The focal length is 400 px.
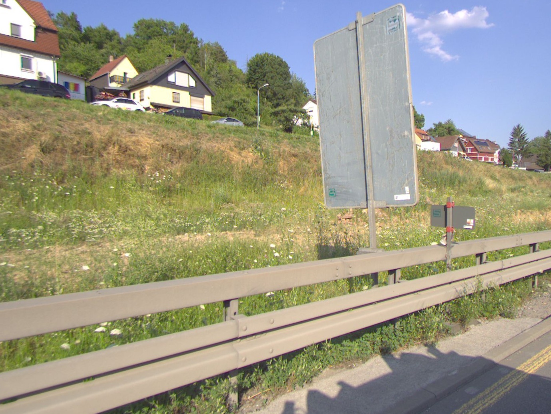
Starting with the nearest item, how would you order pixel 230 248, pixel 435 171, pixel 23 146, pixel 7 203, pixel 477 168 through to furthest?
pixel 230 248, pixel 7 203, pixel 23 146, pixel 435 171, pixel 477 168

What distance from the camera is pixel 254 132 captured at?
3436 cm

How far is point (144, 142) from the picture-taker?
2263 cm

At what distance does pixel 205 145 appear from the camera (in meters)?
26.5

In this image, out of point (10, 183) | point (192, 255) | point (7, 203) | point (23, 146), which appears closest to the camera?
point (192, 255)

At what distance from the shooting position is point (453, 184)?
123ft

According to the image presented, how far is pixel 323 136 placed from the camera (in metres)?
4.91

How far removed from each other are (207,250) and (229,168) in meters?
17.7

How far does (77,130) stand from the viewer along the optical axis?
20.3 meters

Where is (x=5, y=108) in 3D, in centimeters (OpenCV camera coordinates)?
(-1294, -456, 1968)

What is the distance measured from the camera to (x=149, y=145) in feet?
74.0

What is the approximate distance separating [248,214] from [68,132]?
34.7ft

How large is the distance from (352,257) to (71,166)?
14.3 metres

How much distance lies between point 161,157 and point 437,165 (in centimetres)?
3047

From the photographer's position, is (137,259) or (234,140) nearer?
(137,259)

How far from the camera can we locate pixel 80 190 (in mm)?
16060

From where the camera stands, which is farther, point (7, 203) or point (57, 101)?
point (57, 101)

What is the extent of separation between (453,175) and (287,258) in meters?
34.6

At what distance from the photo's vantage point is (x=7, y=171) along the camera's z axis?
15.7 metres

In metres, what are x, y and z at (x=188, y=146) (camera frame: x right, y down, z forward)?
(-5.16, -3.48, 24.11)

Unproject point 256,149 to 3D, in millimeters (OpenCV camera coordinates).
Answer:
(-1337, -3916, 28440)

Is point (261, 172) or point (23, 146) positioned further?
point (261, 172)

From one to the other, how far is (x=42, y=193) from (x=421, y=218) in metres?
16.0
